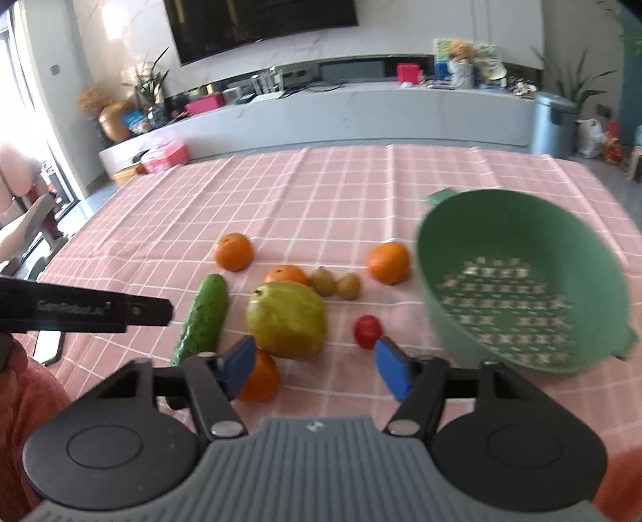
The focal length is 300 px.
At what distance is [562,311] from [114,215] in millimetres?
786

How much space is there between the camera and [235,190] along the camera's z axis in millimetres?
501

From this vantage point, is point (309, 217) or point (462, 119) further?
point (462, 119)

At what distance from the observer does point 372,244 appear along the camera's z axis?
339 millimetres

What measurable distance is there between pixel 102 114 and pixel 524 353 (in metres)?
2.68

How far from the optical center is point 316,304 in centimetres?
22.4

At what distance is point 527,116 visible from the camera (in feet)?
3.97

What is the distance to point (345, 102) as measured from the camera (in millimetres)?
1461

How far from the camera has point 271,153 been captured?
0.60 meters

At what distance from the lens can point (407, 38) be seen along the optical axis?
1.30m

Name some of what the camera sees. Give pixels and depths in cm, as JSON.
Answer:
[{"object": "big pear", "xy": [287, 319], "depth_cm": 21.1}, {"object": "colander", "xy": [522, 281], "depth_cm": 26.0}]

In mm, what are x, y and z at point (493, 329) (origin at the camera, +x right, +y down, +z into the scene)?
(158, 52, 233)

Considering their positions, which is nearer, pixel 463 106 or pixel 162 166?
pixel 463 106

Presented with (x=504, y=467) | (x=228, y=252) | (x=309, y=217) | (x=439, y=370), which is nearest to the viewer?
(x=504, y=467)

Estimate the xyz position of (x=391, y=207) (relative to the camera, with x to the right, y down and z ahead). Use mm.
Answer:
(97, -84, 382)

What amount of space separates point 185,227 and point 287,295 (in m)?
0.30

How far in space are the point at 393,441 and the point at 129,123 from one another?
8.337 feet

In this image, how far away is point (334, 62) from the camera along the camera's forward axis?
1.54m
